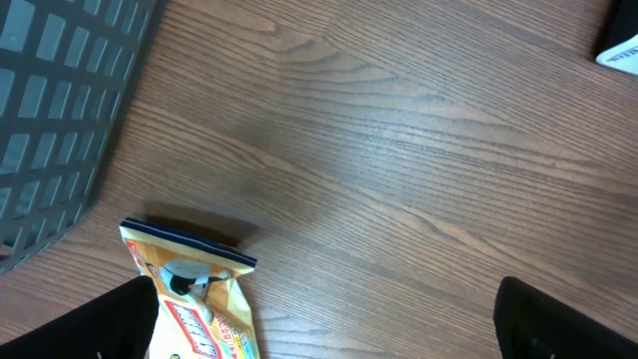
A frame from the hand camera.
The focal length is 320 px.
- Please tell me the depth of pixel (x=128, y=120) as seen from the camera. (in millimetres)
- The depth is 331 millimeters.
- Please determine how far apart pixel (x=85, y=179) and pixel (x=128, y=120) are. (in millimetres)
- Just about 78 millimeters.
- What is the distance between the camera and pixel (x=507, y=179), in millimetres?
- Estimated at 345 millimeters.
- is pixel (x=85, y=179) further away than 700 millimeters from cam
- no
